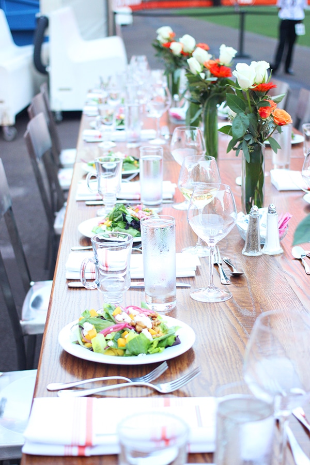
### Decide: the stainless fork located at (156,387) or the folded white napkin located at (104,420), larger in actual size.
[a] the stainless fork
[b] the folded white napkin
[b] the folded white napkin

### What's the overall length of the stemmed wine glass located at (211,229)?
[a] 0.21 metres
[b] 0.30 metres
[a] 0.21 metres

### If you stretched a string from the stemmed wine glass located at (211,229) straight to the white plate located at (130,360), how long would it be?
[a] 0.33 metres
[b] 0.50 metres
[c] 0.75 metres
[a] 0.33 metres

